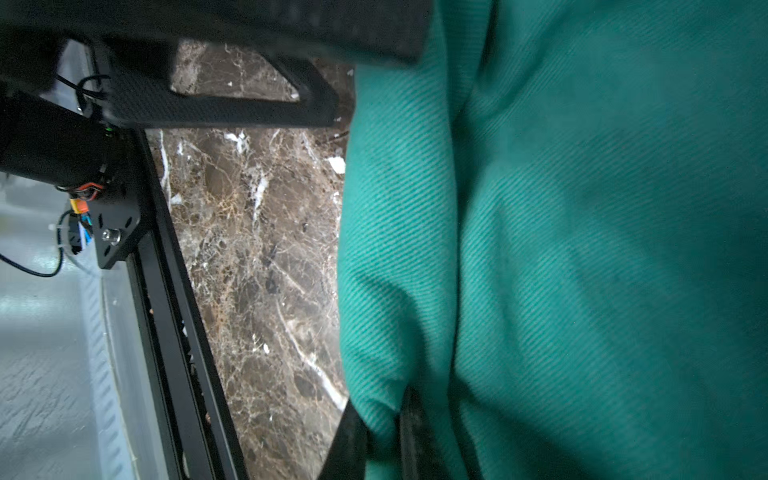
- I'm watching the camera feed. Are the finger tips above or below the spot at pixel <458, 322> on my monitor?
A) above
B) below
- B)
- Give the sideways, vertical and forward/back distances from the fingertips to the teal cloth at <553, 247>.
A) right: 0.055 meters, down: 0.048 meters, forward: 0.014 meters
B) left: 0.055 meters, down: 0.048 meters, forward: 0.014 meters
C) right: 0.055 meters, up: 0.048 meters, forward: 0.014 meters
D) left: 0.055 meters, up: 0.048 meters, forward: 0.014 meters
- C)
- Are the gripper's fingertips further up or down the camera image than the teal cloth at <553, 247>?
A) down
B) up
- A)
